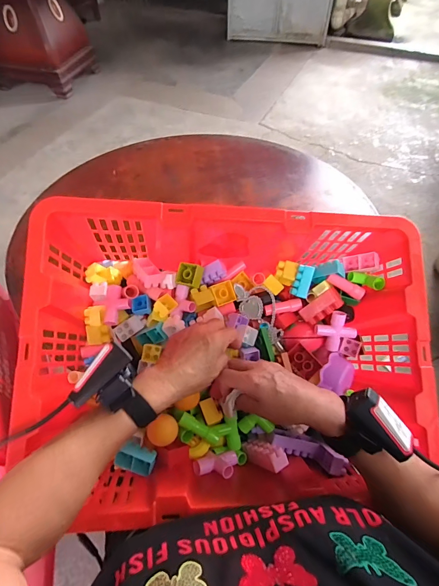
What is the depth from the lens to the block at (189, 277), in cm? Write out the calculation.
Edge pixels: (176, 273), (202, 278)
True size across the line of sight ≈ 3.9 cm
Apparent size = √((202 - 176)² + (278 - 273)²) = 26 px
Focal length ≈ 340 px
Distance from the camera = focal length · true size / apparent size = 340 · 3.9 / 26 = 51.0 cm
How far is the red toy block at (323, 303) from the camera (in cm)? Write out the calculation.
Edge pixels: (304, 321), (339, 293)
True size across the line of sight ≈ 6.5 cm
Apparent size = √((339 - 304)² + (321 - 293)²) = 45 px
Distance from the camera = focal length · true size / apparent size = 340 · 6.5 / 45 = 49.1 cm
